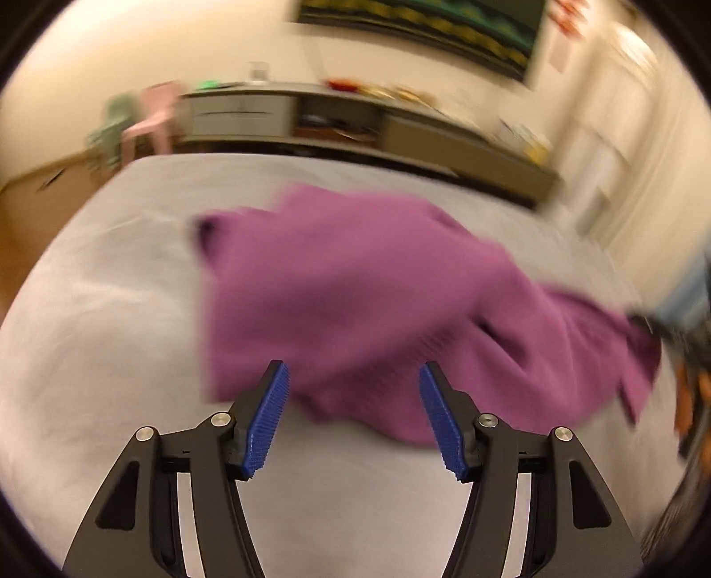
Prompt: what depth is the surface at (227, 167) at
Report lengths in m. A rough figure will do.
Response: Relative to the camera, the surface at (227, 167) sits at a depth of 0.38 m.

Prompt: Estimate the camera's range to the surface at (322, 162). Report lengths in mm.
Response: The surface at (322, 162) lies at roughly 440 mm from the camera.

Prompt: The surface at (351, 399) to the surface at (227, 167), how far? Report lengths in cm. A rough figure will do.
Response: Straight-line distance, the surface at (351, 399) to the surface at (227, 167): 41 cm.

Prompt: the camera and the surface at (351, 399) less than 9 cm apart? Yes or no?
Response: no

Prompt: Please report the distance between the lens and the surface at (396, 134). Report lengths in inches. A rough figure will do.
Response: The z-distance from the camera to the surface at (396, 134) is 46 in.

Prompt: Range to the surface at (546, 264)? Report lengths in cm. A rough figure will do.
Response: Measured from the camera, the surface at (546, 264) is 38 cm away.

